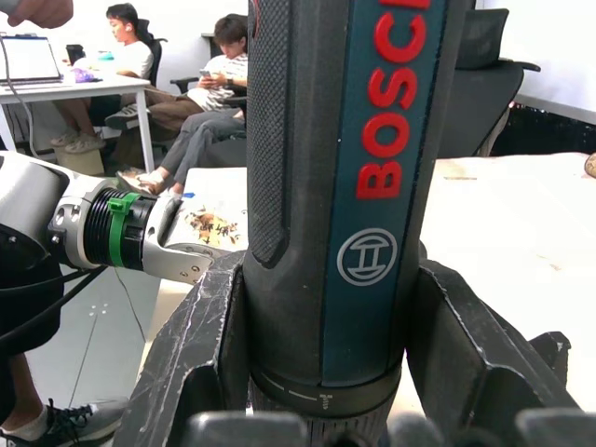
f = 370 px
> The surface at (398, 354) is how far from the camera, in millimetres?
The surface at (398, 354) sits about 82 mm away.
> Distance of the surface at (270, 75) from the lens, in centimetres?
It's roughly 5.9 cm from the lens.
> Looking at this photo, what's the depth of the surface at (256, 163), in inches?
That's 2.5 in.
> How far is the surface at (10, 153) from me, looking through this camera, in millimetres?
Somewhere near 248 mm.
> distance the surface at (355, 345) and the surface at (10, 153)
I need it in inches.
Roughly 11.1 in in a straight line.
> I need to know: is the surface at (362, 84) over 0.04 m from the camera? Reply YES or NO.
YES
